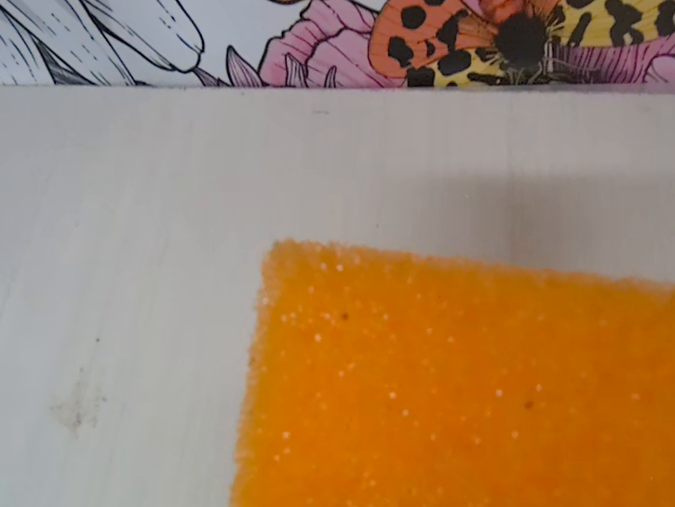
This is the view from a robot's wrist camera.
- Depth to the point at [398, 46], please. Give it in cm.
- Estimated at 32.7 cm.
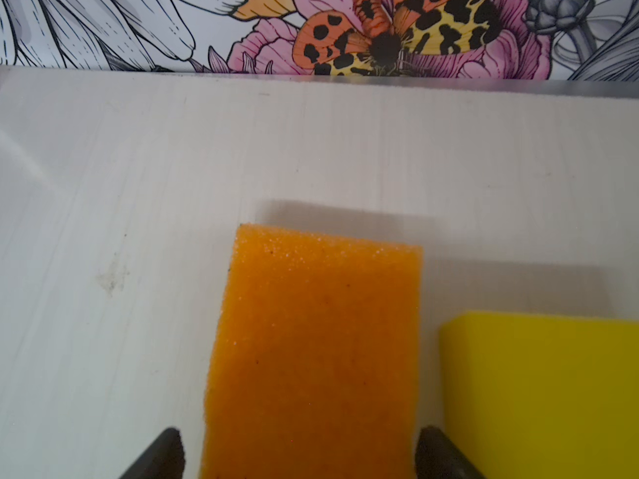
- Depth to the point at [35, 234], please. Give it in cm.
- Estimated at 14.7 cm.
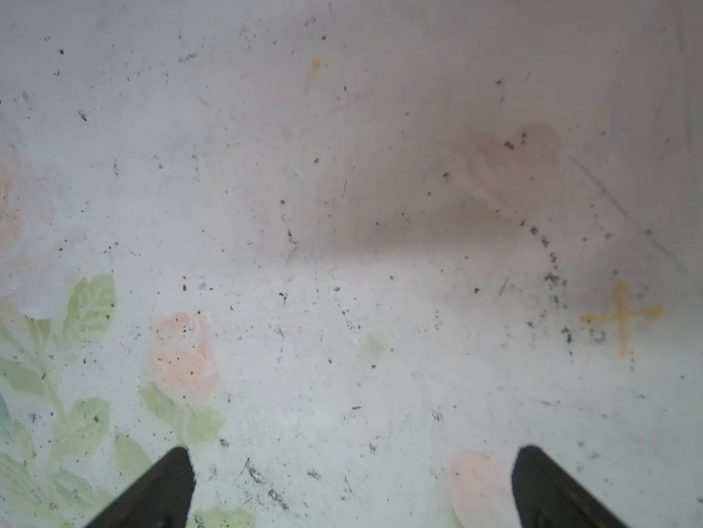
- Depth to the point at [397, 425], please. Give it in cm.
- Estimated at 15.9 cm.
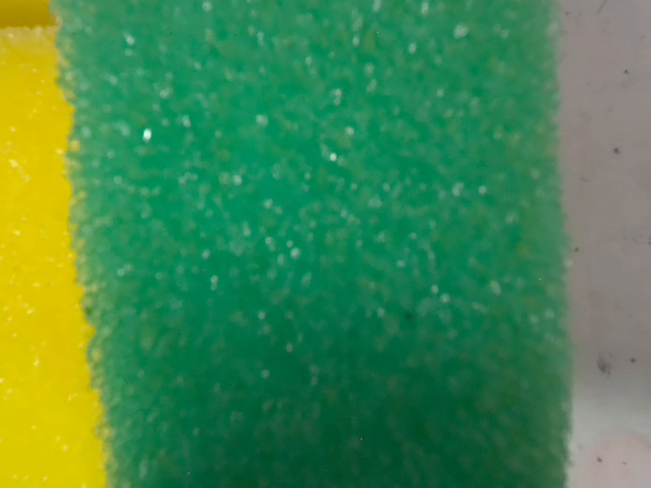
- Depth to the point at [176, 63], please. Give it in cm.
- Estimated at 7.5 cm.
